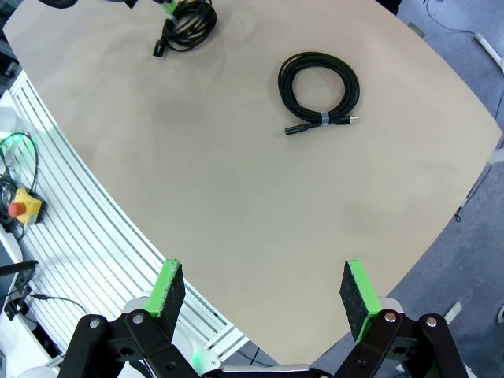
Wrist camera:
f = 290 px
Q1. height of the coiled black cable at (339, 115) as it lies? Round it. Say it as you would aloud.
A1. two centimetres

